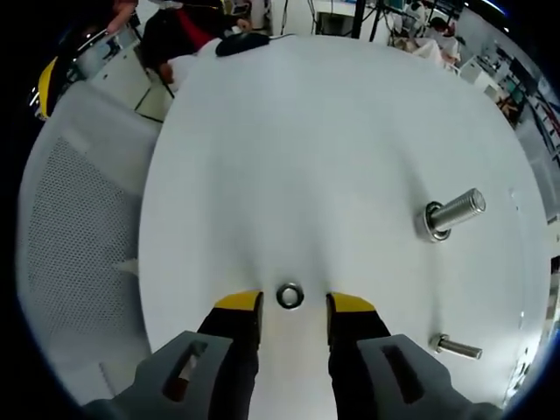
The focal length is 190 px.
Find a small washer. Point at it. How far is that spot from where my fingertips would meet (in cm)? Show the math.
Where the fingertips would meet: pixel (291, 299), depth ≈ 12.5 cm
Small washer: pixel (290, 295), depth ≈ 12.1 cm
Ahead = object depth − fingertip depth = 12.1 − 12.5 = -0.4 cm
Right of the fingertips ≈ -0.1 cm
Down from the fingertips ≈ -0.5 cm
Distance = √(ahead² + right² + down²) = √((-0.4)² + (-0.1)² + (-0.5)²) = 0.6 cm
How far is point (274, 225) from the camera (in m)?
0.14
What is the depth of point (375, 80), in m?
0.20
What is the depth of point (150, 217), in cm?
14.3
